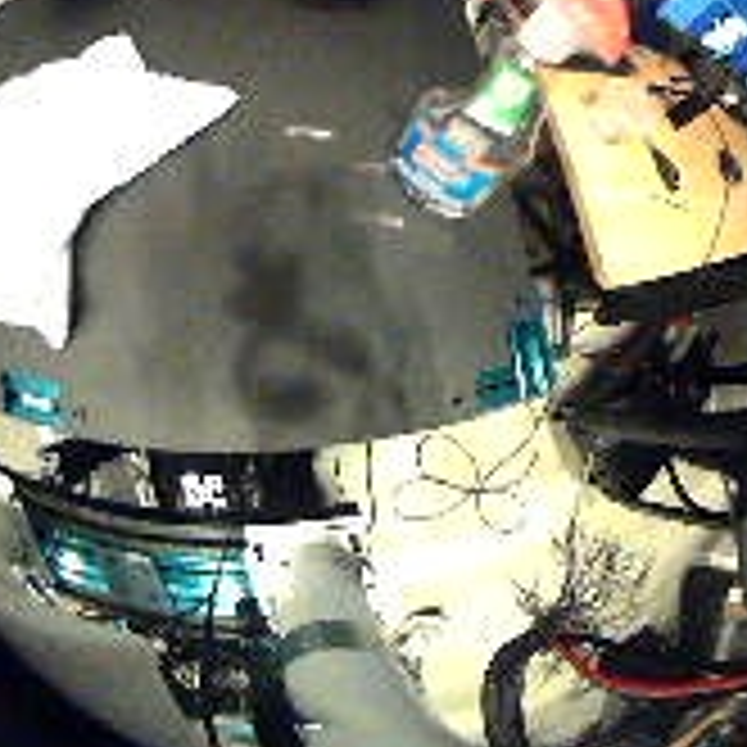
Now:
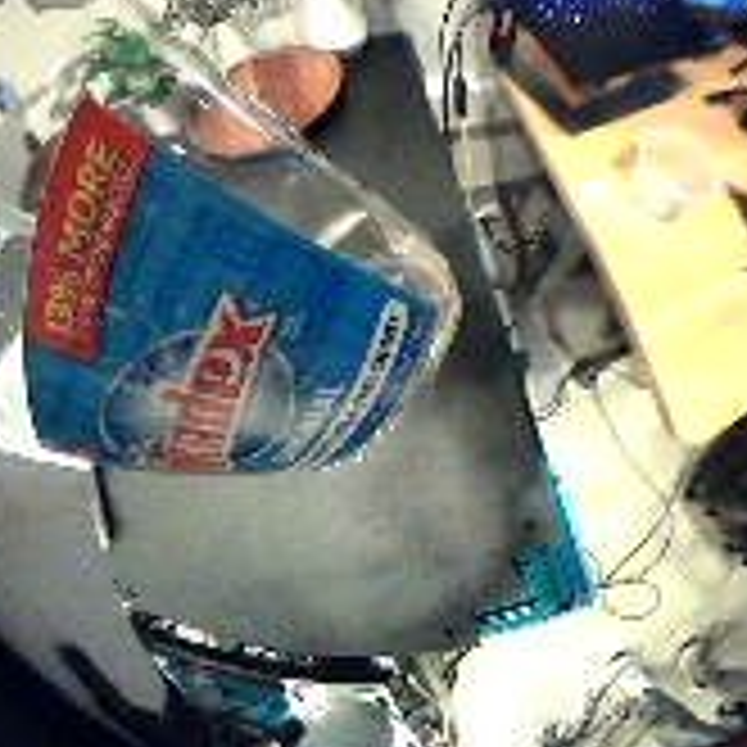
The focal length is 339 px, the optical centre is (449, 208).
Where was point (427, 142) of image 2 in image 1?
[453, 33]
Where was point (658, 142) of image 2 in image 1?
[611, 98]
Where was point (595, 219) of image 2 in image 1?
[564, 120]
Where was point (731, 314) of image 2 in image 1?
[640, 214]
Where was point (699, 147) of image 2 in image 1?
[637, 113]
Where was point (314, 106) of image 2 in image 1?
out of view
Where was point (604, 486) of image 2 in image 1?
hidden
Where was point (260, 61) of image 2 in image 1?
out of view
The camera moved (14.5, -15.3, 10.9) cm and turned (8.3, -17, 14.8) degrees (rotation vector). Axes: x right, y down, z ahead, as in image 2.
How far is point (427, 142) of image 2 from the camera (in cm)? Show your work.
Same point in image 1: (453, 33)
Lens distortion: too large to triangulate
Depth: about 46.0 cm
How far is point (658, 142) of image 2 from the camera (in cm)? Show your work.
Same point in image 1: (611, 98)
Lens distortion: too large to triangulate
Depth: about 40.7 cm
